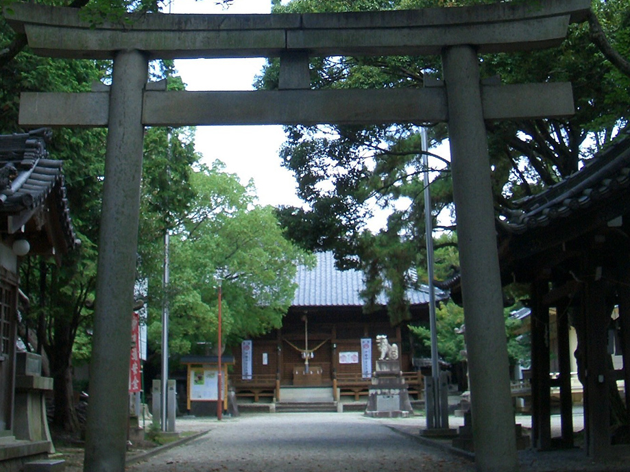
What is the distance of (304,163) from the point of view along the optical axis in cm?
1758

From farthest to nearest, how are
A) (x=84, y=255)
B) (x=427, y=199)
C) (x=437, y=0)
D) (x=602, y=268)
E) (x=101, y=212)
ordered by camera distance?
(x=427, y=199), (x=84, y=255), (x=437, y=0), (x=602, y=268), (x=101, y=212)

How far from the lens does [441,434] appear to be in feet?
58.0

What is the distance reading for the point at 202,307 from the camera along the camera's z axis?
1264 inches

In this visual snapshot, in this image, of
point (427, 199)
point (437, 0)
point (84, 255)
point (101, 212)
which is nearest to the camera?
point (101, 212)

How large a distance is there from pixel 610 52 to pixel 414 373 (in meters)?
34.6

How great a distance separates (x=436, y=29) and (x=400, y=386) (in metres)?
28.0

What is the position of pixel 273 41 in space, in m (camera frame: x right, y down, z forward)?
(-0.45, -2.15, 8.85)

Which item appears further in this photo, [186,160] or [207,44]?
[186,160]

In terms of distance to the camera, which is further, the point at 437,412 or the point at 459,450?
the point at 437,412

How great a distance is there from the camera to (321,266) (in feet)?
160

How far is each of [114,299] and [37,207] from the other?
2.77 metres

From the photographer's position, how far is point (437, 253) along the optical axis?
31.6 m

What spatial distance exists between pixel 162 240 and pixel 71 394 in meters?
4.80

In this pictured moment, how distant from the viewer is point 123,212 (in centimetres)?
866

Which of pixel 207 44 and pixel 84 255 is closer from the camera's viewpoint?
pixel 207 44

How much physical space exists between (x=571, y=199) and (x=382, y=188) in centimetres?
892

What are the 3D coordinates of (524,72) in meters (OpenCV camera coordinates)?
(3.67, -2.87, 13.88)

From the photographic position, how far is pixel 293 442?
18.2 m

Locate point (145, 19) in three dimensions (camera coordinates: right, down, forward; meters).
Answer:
(-1.87, -2.40, 8.93)

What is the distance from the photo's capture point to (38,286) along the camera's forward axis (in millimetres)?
17063

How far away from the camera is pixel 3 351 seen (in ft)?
38.1

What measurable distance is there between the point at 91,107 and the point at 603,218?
595 cm
